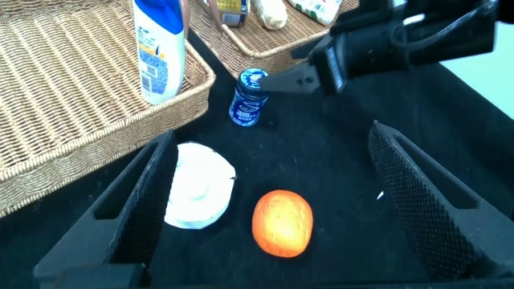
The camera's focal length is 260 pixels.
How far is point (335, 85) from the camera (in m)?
0.26
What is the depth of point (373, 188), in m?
0.41
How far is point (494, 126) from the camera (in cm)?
59.1
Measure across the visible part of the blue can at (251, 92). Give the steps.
Real size ≈ 9.1 cm
Opposite edges: (242, 126), (258, 69)
Apparent size = √((258 - 242)² + (126 - 69)²) = 59 px
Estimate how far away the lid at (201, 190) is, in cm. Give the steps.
Real size ≈ 10.1 cm
Opposite edges: (194, 229), (209, 147)
Apparent size = √((209 - 194)² + (229 - 147)²) = 83 px
Depth = focal length × real size / apparent size = 260 × 10.1 / 83 = 31.6 cm
